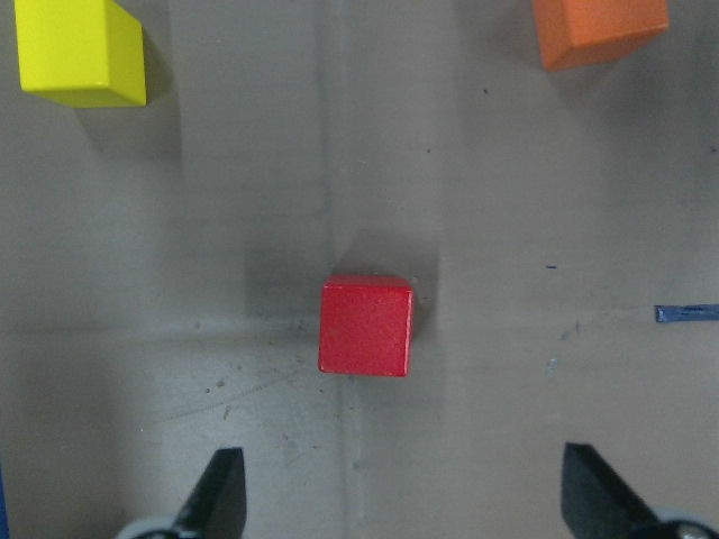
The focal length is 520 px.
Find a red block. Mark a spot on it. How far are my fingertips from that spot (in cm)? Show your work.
Where the fingertips would meet: pixel (400, 457), depth ≈ 16.0 cm
Red block: pixel (365, 320), depth ≈ 28.0 cm
Forward = object depth - fingertip depth = 28.0 - 16.0 = 12.0 cm
Right of the fingertips ≈ -1.0 cm
Down from the fingertips ≈ -3.0 cm
Straight-line distance = √(forward² + right² + down²) = √(12.0² + (-1.0)² + (-3.0)²) = 12.4 cm
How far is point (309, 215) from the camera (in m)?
0.324
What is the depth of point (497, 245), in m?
0.322
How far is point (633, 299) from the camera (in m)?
0.322
